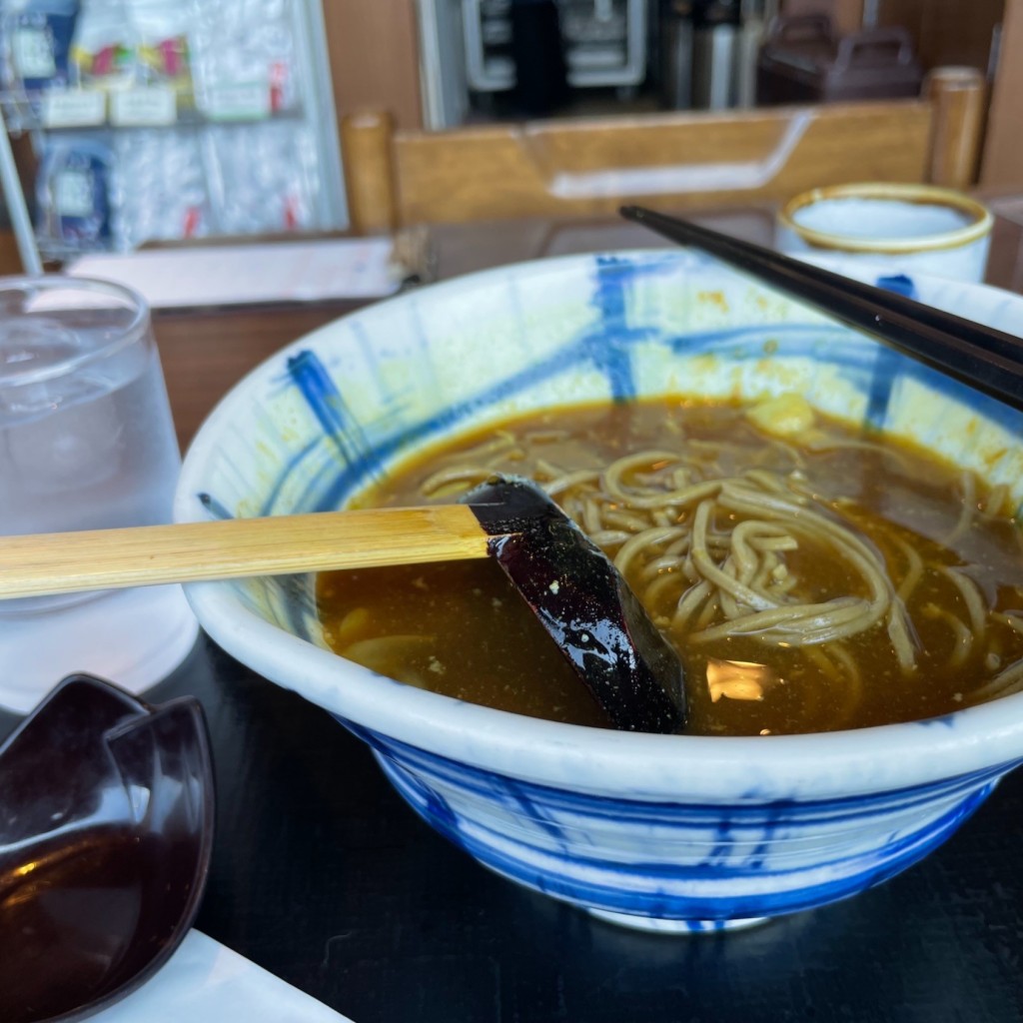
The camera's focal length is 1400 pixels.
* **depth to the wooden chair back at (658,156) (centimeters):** 76.5
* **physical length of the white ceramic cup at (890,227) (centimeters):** 9.4
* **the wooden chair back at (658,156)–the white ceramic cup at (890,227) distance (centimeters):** 16.3
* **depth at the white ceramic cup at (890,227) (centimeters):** 64.8
